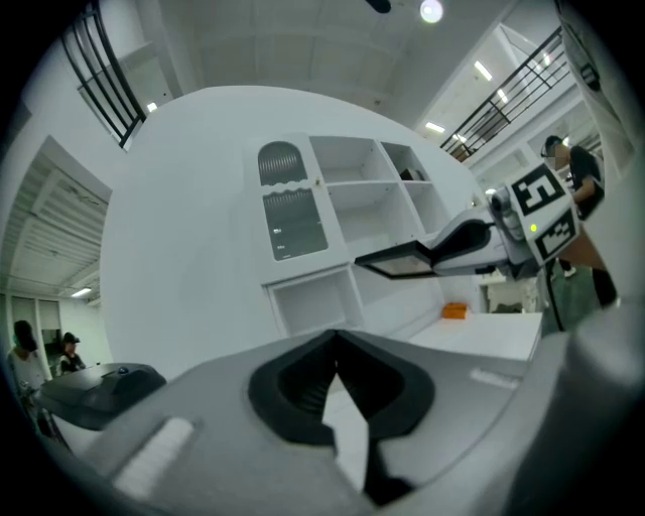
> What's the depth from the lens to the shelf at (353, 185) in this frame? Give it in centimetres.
63.0 cm
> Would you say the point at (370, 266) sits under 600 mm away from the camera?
yes
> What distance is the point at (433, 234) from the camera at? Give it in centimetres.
65.7 cm
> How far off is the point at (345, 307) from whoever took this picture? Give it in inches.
26.1 in
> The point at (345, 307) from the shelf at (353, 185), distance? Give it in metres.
0.546 m
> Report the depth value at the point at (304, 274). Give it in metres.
0.475 m
